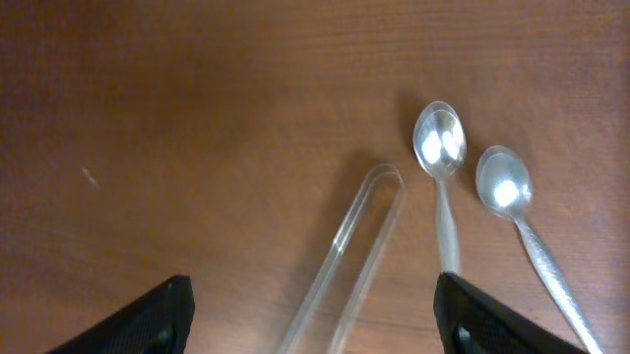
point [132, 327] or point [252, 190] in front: point [132, 327]
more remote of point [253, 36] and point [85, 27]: point [85, 27]
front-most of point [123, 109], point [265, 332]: point [265, 332]
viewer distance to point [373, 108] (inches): 8
